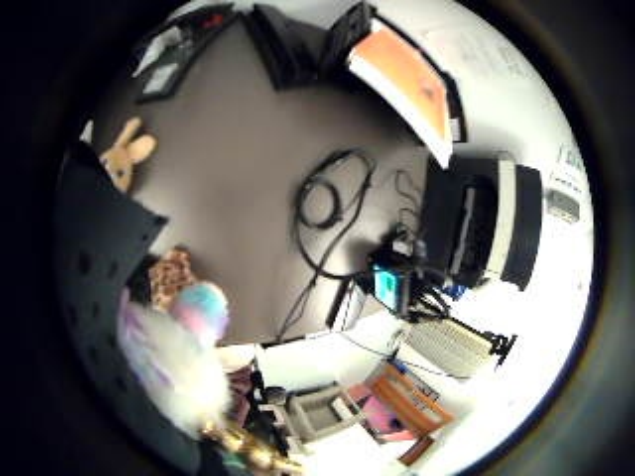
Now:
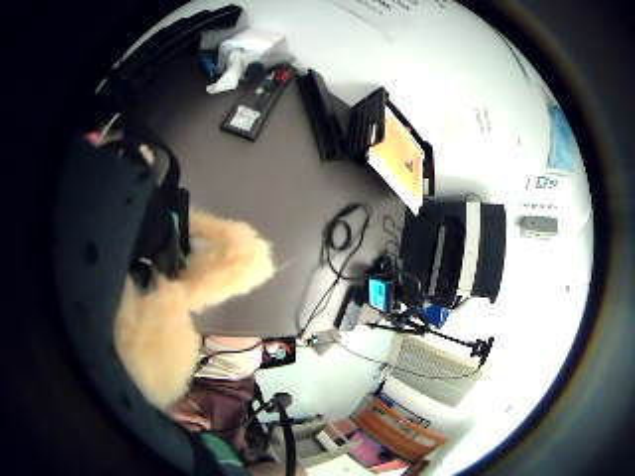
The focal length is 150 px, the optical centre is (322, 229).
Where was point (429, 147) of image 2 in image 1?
[452, 81]
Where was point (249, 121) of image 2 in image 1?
[163, 79]
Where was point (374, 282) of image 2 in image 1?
[380, 271]
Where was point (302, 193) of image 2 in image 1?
[242, 144]
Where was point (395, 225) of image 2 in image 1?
[413, 183]
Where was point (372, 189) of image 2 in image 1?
[371, 127]
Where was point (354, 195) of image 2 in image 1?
[339, 136]
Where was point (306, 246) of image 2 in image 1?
[262, 228]
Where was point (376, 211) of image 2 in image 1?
[381, 162]
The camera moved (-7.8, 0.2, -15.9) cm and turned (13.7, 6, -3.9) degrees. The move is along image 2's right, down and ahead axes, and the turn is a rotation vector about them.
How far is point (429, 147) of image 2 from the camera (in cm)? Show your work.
Match in image 1: (452, 81)
Lens distortion: too large to triangulate
Depth by eye ~ 47.8 cm
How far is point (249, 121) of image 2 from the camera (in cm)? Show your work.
Match in image 1: (163, 79)
Lens distortion: too large to triangulate
Depth by eye ~ 24.9 cm
